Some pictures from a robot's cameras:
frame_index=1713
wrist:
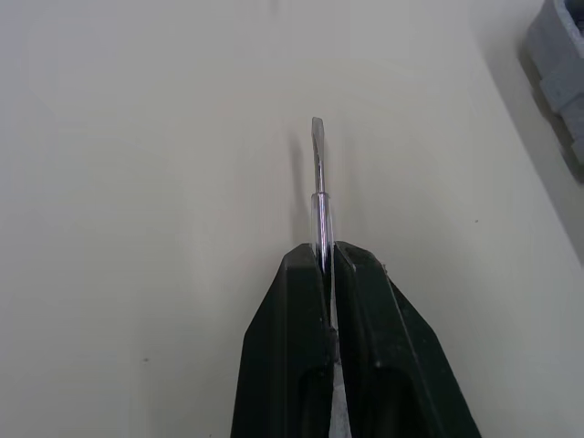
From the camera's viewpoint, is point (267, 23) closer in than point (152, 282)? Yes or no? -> No.
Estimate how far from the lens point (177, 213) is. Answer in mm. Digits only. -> 111
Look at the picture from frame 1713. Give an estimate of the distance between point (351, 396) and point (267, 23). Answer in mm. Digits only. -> 131
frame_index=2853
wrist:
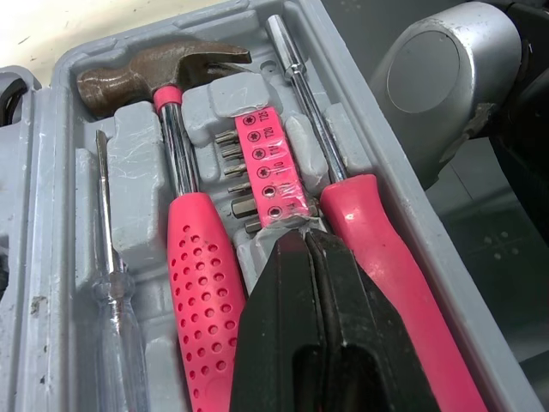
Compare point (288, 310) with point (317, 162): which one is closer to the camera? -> point (288, 310)
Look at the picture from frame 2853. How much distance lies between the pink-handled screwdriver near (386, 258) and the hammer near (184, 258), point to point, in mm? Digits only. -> 60
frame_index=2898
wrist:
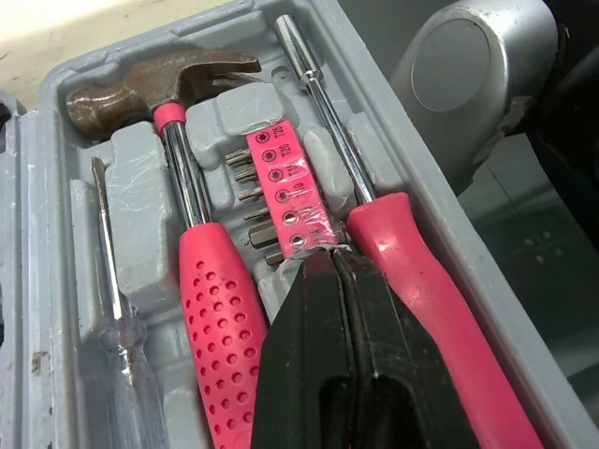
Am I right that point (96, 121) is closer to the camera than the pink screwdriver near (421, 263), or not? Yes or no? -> No.
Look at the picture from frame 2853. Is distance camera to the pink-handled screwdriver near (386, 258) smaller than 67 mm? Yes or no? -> No.
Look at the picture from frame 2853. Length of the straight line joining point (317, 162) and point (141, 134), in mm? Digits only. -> 67
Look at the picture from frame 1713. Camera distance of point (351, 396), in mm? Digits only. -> 71
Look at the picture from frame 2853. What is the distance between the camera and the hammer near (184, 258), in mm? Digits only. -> 103
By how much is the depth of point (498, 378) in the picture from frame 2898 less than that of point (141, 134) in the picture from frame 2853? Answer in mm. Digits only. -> 48
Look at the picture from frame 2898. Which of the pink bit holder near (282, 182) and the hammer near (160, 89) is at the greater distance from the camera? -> hammer
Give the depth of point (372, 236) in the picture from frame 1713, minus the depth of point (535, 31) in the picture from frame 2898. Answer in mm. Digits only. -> -85
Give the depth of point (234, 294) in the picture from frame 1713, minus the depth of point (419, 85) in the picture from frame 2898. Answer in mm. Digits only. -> -133
